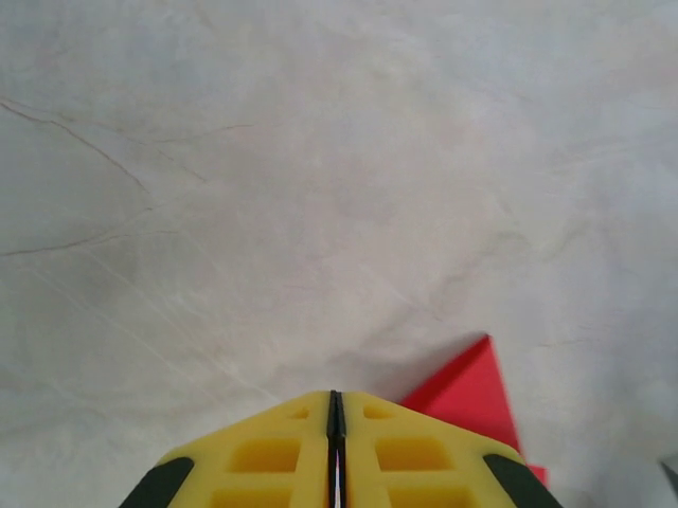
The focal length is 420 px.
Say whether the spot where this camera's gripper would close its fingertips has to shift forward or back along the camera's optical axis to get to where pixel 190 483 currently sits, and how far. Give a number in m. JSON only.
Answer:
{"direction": "back", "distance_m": 0.036}

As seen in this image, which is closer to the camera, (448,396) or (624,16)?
(448,396)

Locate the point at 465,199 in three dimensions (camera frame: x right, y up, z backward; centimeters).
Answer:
(6.0, 2.5, -18.8)

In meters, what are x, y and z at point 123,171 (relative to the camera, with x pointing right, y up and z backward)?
(-0.059, 0.024, -0.117)

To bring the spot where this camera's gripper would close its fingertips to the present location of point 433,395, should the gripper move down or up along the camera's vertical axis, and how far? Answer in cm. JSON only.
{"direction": "down", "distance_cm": 2.0}

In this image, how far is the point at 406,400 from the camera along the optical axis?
16.7cm

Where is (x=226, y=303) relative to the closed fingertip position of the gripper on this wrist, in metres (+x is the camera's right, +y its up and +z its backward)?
(-0.035, 0.020, -0.039)

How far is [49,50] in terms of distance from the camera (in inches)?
4.26

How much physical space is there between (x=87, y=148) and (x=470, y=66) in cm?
16.2

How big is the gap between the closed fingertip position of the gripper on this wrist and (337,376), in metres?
0.061

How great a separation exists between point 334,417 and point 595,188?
0.786 feet

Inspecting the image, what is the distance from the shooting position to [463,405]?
6.85 inches

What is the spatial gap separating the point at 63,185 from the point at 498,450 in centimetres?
11.8

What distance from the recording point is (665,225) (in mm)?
293

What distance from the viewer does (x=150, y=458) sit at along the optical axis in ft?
0.395

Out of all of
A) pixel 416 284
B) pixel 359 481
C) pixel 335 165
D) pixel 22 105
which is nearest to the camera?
pixel 359 481

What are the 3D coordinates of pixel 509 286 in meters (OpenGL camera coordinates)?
(0.086, -0.015, -0.203)

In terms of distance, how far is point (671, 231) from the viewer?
0.297m

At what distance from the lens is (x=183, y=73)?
4.94 inches

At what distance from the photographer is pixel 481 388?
0.601 ft

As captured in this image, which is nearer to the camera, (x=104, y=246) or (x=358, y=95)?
(x=104, y=246)

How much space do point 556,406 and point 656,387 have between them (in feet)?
0.389

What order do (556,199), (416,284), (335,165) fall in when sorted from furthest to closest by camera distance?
(556,199) → (416,284) → (335,165)

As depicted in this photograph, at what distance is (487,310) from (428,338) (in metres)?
0.039

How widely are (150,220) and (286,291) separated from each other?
0.049 metres

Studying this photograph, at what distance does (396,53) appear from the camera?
0.168 m
